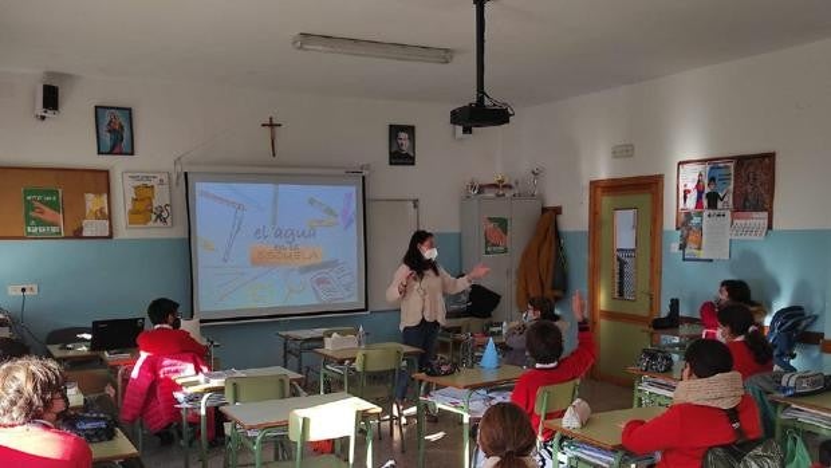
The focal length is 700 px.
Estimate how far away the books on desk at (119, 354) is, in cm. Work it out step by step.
Opposite edges: (106, 355), (132, 352)
Physical span ≈ 19.7 cm
Span in pixels = √((132 − 106)² + (355 − 352)²) = 26 px
Distance = focal length × physical span ÷ span in pixels = 700 × 19.7 ÷ 26 = 530.4 cm
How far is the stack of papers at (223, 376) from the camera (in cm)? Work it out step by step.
Opposite edges: (200, 379), (245, 374)
Physical span ≈ 28.2 cm
Span in pixels = √((245 − 200)² + (379 − 374)²) = 45 px
Distance = focal length × physical span ÷ span in pixels = 700 × 28.2 ÷ 45 = 438.7 cm
